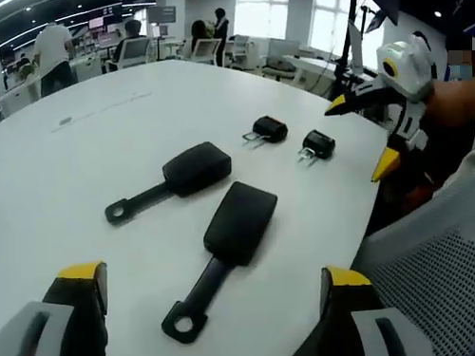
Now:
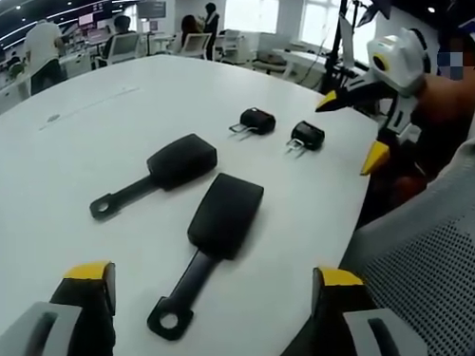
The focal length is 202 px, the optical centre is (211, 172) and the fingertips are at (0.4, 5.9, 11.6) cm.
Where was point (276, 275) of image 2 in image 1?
[288, 281]
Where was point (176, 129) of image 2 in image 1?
[189, 136]
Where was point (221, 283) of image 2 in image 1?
[235, 288]
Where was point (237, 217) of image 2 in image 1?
[251, 224]
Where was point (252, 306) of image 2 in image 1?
[264, 310]
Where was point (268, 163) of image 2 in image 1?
[281, 172]
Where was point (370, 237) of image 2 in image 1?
[378, 245]
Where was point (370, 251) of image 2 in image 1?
[377, 258]
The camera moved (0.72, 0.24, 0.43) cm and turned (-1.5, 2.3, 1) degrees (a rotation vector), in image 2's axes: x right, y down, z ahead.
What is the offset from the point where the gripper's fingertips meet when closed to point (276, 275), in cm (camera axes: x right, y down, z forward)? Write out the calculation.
Match in image 1: (288, 281)
Lens distortion: too large to triangulate
Estimated depth ≈ 14.9 cm
Right of the camera ≈ 5.6 cm
Down from the camera ≈ 8.7 cm
From the fingertips = (right, down, depth) − fingertips = (5.6, 8.7, 14.9) − (0.4, 5.9, 11.6) = (5.2, 2.8, 3.3) cm
Between the fingers? no
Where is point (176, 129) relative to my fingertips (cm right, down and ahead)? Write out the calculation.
Match in image 1: (189, 136)
Lens distortion: small
Without the rotation = (189, 136) rotated by (1.5, -2.3, -1) degrees = (180, 131)
Disparity in x = 180 − 176 = 4 px, too small to triangulate
Estimated depth ≈ 31.4 cm
Right of the camera ≈ -5.6 cm
Down from the camera ≈ -6.9 cm
From the fingertips = (right, down, depth) − fingertips = (-5.6, -6.9, 31.4) − (0.4, 5.9, 11.6) = (-6.0, -12.8, 19.8) cm
Between the fingers? no
